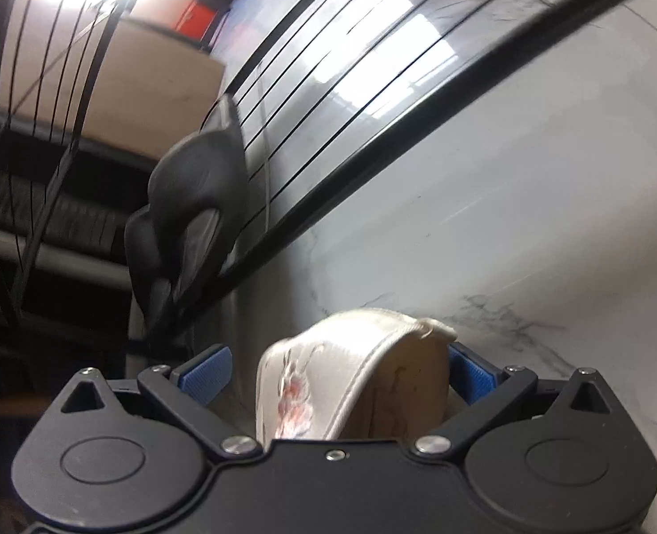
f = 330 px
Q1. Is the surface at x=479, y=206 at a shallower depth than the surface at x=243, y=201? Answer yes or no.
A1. Yes.

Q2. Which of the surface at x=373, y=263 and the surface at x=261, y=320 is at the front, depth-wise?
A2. surface at x=373, y=263

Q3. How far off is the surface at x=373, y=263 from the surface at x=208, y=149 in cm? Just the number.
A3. 18.6

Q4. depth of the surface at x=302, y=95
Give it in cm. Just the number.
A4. 30.8

